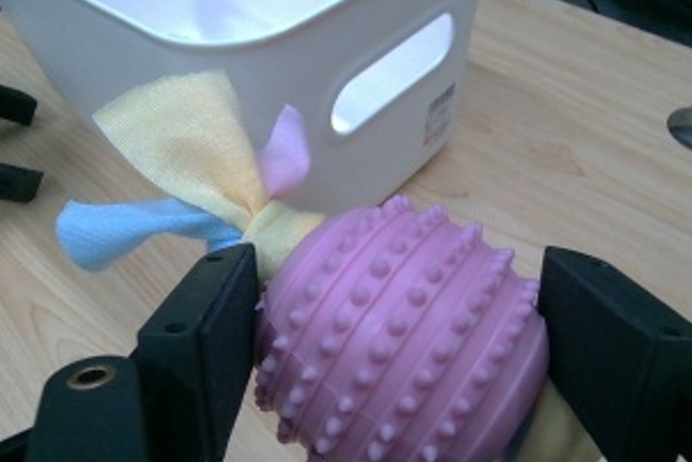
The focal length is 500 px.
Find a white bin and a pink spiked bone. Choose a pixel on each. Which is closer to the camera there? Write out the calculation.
White bin: pixel (346, 51), depth ~ 19.2 cm
Pink spiked bone: pixel (403, 339), depth ~ 8.1 cm
Comparison: 8.1 < 19.2
Answer: pink spiked bone
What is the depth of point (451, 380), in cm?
8.2
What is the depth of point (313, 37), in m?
0.17
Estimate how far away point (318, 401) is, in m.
0.09
